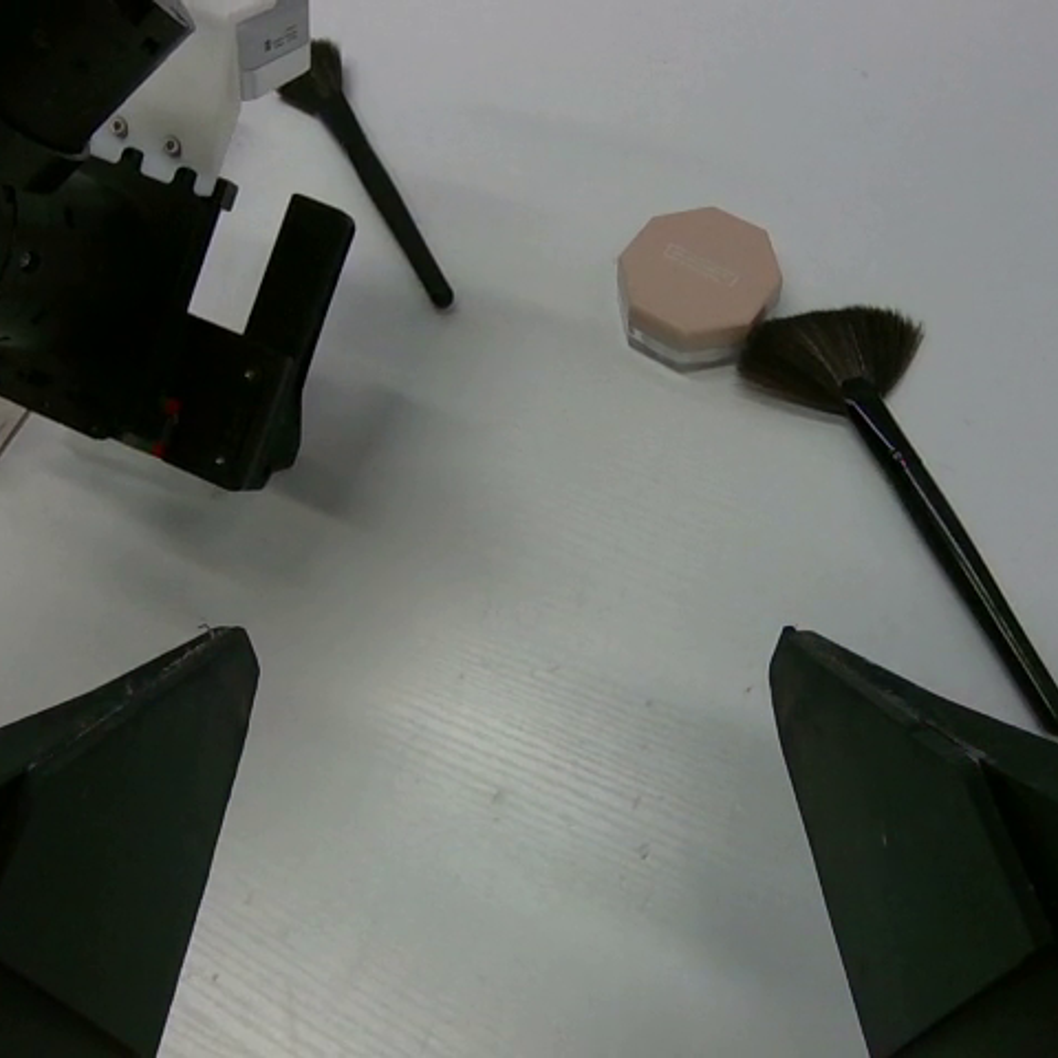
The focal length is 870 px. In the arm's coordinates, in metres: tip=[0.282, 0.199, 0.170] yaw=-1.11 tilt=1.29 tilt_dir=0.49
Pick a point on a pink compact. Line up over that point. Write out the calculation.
Pink compact: at (699, 281)
Going straight down, the gripper lands at: (567, 789)
Gap right in the image ≈ 0.062 m
Gap up in the image ≈ 0.194 m
Image right, in the arm's axes = (cos(yaw), sin(yaw)) = (cos(-1.11), sin(-1.11)) = (0.445, -0.896)
Image up, in the arm's axes = (-sin(yaw), cos(yaw)) = (0.896, 0.445)
Move = gap right × image right + gap up × image up = 0.062 × (0.445, -0.896) + 0.194 × (0.896, 0.445) = (0.201, 0.031) m
Goal = tip + move = (0.282, 0.199) + (0.201, 0.031) = (0.483, 0.230) m
Length of the move = √(0.201² + 0.031²) = 0.203 m
Lined up before the move (within 0.02 m)? 0.203 ≥ 0.02, so no
